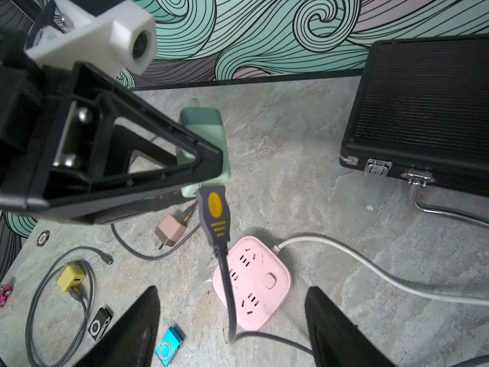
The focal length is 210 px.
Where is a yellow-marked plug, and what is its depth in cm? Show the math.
Pixel: (214, 216)
Endpoints: (200, 223), (230, 217)
Apparent size = sqrt((230 - 200)^2 + (223 - 217)^2) = 31 px
Physical size ≈ 2.0 cm
Depth = focal length * physical size / apparent size = 210 * 2.0 / 31 = 13.5 cm
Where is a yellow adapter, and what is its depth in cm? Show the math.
Pixel: (71, 278)
Endpoints: (62, 267), (77, 287)
Apparent size = sqrt((77 - 62)^2 + (287 - 267)^2) = 25 px
Physical size ≈ 5.1 cm
Depth = focal length * physical size / apparent size = 210 * 5.1 / 25 = 42.8 cm
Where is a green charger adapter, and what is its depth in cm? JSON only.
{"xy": [214, 130], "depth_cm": 12.8}
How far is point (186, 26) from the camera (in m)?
0.488
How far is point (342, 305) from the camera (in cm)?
27.4
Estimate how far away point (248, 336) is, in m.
0.296
